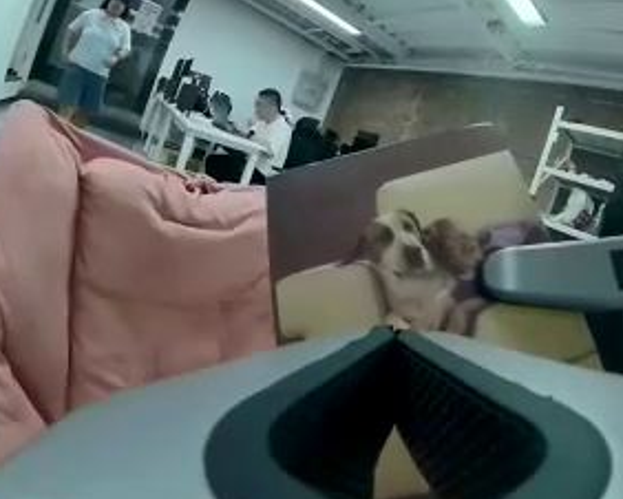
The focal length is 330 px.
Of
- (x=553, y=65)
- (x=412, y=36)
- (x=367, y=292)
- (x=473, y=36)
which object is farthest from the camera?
(x=412, y=36)

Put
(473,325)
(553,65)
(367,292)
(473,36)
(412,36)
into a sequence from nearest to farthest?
(473,325), (367,292), (553,65), (473,36), (412,36)

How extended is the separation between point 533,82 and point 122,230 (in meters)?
4.21

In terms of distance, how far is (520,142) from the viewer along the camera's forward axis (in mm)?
3097

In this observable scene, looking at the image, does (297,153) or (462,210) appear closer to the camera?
(462,210)

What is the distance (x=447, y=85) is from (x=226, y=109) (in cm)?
306.1

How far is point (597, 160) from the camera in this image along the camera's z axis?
2.33 m

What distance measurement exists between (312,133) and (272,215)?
10.009 ft

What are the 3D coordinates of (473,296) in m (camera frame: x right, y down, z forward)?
(0.077, 0.026, 0.151)

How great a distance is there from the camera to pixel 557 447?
49 millimetres

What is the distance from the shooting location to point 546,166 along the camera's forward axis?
234.0 centimetres

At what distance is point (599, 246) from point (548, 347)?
0.180 feet

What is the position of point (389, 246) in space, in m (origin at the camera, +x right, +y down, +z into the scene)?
(0.040, -0.001, 0.169)

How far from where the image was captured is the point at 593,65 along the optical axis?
93.38 inches

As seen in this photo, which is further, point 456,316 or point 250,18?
point 250,18

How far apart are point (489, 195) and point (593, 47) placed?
13.030 ft

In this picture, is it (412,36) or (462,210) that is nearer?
(462,210)

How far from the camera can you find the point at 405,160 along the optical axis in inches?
7.15

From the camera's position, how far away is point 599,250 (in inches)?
4.81

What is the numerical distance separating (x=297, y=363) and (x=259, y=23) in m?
5.74

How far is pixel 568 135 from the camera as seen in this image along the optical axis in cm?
239.3

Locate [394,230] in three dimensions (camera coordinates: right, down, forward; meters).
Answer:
(0.043, -0.009, 0.170)

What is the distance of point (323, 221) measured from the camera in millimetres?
187
